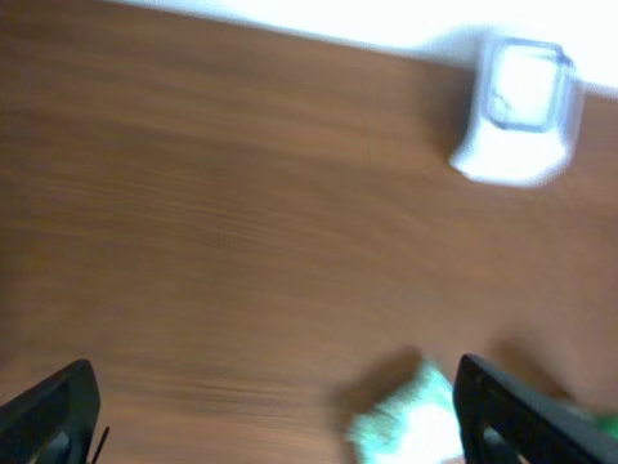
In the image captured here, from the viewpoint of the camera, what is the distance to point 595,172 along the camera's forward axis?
1.661 ft

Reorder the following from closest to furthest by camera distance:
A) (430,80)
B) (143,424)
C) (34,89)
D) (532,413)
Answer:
1. (532,413)
2. (143,424)
3. (34,89)
4. (430,80)

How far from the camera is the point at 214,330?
407 millimetres

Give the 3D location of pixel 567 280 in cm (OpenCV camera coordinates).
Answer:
(27.9, 5.3, 47.2)

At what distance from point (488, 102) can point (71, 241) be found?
43.6cm

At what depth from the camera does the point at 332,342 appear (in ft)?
1.382

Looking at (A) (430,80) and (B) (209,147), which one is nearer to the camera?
(B) (209,147)

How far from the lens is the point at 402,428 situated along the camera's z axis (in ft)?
1.281

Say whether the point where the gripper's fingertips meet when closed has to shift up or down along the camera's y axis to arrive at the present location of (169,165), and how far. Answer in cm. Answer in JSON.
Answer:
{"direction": "up", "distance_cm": 10.5}

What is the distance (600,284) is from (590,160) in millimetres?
144

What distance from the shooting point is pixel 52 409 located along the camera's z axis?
0.073m

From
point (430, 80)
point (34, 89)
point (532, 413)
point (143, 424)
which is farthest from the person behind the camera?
point (430, 80)

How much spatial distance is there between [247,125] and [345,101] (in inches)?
4.56

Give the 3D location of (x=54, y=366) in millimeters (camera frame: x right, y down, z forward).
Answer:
(-242, 128, 378)

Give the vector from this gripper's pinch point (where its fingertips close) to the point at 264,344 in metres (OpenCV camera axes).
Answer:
(-0.037, 0.077, 0.316)

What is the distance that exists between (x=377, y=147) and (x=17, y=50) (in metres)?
0.415

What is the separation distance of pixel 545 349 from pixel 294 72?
40.5 centimetres

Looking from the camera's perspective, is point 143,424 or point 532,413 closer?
point 532,413

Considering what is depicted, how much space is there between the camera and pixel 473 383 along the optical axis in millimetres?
88

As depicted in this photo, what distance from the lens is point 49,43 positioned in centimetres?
44.6

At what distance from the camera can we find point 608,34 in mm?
452

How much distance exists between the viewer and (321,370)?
41.4 cm

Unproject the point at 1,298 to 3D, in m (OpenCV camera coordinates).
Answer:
(-0.299, 0.065, 0.383)

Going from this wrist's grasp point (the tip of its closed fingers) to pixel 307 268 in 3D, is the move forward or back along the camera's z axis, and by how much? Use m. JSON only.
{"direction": "forward", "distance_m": 0.339}

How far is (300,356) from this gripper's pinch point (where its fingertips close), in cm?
33.1

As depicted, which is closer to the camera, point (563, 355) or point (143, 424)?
point (143, 424)

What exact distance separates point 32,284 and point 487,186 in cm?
49.1
